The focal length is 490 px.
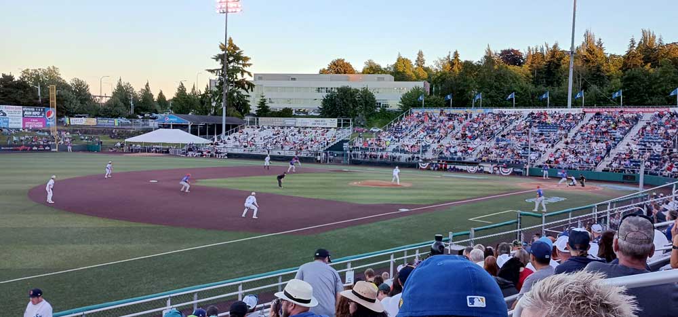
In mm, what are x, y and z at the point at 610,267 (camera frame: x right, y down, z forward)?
(2117, 851, 3783)

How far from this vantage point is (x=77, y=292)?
12789 millimetres

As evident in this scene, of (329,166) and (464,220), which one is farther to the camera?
(329,166)

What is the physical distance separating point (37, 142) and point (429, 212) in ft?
221

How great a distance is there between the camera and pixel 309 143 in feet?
227

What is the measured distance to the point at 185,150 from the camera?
71.0 m

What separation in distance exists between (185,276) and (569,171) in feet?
141

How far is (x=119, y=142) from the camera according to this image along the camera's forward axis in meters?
76.4

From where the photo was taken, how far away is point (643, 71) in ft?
225

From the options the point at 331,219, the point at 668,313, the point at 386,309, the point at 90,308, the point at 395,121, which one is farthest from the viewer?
the point at 395,121

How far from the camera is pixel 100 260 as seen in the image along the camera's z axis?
52.2 ft

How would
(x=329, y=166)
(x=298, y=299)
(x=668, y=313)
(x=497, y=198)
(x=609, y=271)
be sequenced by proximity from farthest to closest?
(x=329, y=166)
(x=497, y=198)
(x=298, y=299)
(x=609, y=271)
(x=668, y=313)

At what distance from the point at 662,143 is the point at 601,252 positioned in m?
49.6

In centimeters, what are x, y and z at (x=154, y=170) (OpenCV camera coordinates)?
(-1762, 110, 4628)

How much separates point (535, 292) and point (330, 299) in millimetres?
5713

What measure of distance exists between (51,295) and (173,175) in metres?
30.1

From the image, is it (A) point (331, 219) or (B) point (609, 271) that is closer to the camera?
(B) point (609, 271)

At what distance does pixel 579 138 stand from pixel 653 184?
14.0 meters

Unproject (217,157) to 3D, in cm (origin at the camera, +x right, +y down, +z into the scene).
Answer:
(-1698, -19, 6806)

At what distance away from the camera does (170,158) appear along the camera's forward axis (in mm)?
63562

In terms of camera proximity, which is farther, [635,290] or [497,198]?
[497,198]

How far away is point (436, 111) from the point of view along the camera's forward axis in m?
69.3

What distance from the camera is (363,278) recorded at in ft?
47.6
